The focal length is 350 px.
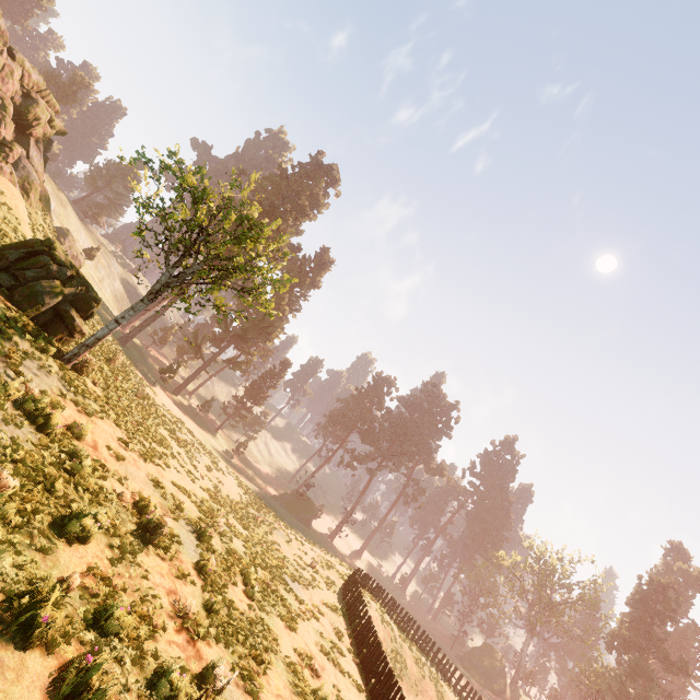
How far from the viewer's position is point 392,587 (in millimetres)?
67562

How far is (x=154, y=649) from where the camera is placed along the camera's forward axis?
5.77m

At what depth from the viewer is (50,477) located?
693cm

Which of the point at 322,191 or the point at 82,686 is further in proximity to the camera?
the point at 322,191

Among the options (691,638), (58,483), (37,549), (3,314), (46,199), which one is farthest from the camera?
(691,638)

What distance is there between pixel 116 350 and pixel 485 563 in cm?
6466

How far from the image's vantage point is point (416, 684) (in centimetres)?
2470

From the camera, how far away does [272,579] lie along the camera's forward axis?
46.3ft

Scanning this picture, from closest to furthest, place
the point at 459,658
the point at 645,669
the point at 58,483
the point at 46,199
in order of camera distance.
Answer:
the point at 58,483, the point at 46,199, the point at 645,669, the point at 459,658

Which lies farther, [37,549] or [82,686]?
[37,549]

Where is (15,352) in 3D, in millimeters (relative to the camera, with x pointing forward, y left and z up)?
(10070, 9614, -79)

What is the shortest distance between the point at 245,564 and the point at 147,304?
34.1 ft

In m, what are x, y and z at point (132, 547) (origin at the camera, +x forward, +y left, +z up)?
(7.46, 4.63, -4.21)

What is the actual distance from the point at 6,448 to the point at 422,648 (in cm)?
3525

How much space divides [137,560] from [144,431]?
12.3m

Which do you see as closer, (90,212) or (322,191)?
(322,191)

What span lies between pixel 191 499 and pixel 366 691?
9947 mm

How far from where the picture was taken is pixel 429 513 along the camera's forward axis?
259ft

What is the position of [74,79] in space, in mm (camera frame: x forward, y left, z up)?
(57312, 45044, 44328)

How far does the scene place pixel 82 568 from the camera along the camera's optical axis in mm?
6012

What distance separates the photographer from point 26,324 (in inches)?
450

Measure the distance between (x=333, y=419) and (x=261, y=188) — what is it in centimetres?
4114

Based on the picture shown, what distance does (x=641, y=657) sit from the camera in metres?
43.6
